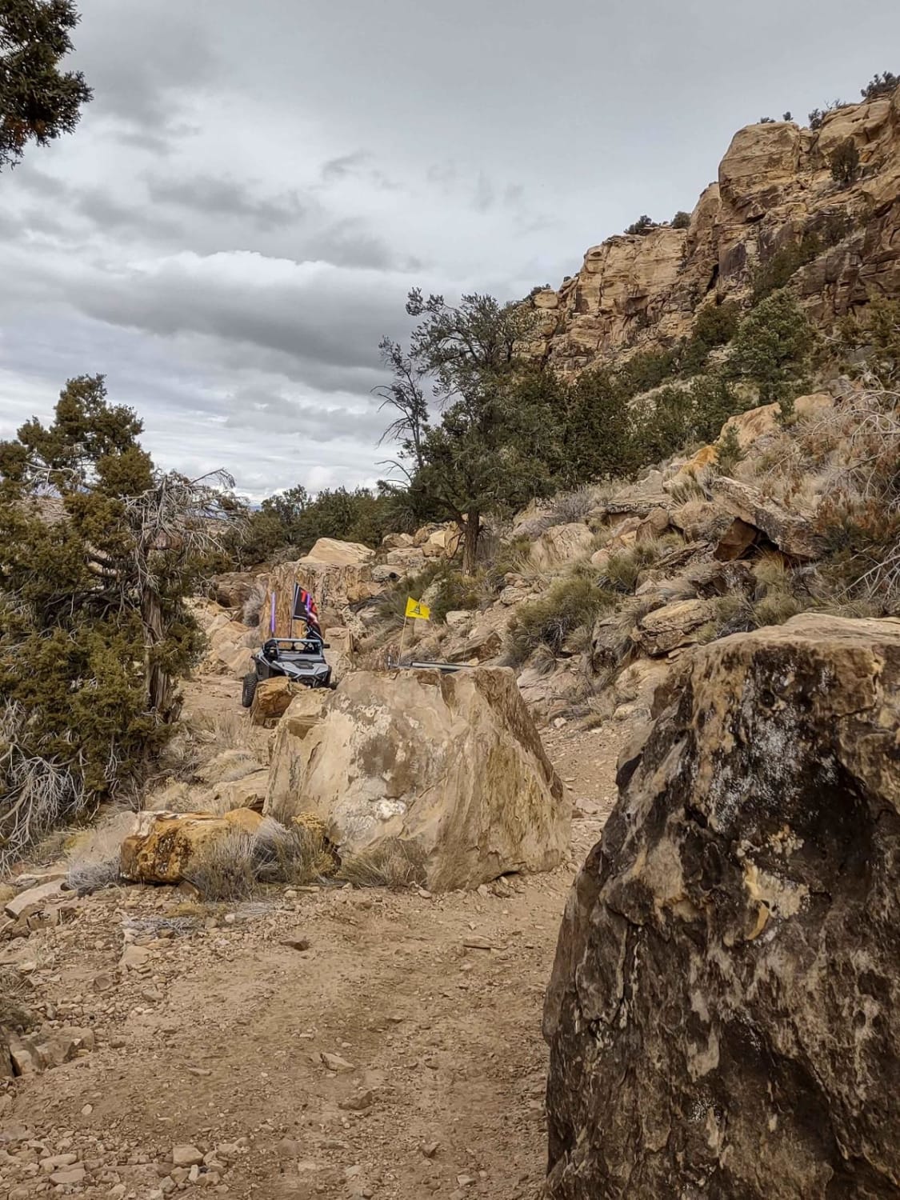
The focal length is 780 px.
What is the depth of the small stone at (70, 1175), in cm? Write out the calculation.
Edges: (50, 1180), (86, 1172)
Physical size ≈ 12.8 cm
Size in pixels = √((86 − 50)² + (1180 − 1172)²) = 37 px
Depth = focal length × physical size / size in pixels = 780 × 12.8 / 37 = 269.8 cm
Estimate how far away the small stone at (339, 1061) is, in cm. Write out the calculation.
Edges: (319, 1057), (354, 1068)
Physical size ≈ 16.5 cm
Size in pixels = √((354 − 319)² + (1068 − 1057)²) = 37 px
Depth = focal length × physical size / size in pixels = 780 × 16.5 / 37 = 347.8 cm
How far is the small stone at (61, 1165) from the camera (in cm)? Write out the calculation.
Edges: (40, 1166), (82, 1166)
Physical size ≈ 15.3 cm
Size in pixels = 82 − 40 = 42 px
Depth = focal length × physical size / size in pixels = 780 × 15.3 / 42 = 284.1 cm
